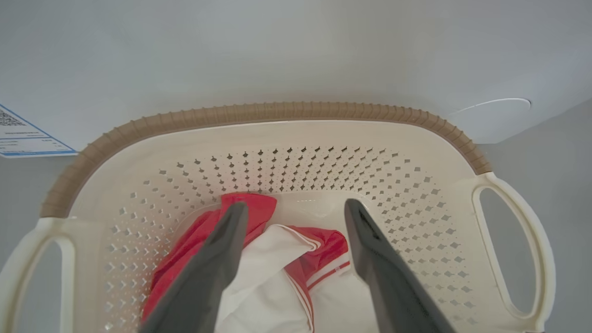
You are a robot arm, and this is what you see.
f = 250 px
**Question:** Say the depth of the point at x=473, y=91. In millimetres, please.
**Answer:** about 214 mm

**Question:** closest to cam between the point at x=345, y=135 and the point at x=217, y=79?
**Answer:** the point at x=217, y=79

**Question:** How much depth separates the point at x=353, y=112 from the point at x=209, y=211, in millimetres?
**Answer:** about 68 mm

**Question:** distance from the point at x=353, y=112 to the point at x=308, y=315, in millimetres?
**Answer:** about 171 mm

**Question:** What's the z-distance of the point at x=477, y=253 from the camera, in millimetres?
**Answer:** about 175 mm

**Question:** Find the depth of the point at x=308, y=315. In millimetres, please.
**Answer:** about 211 mm

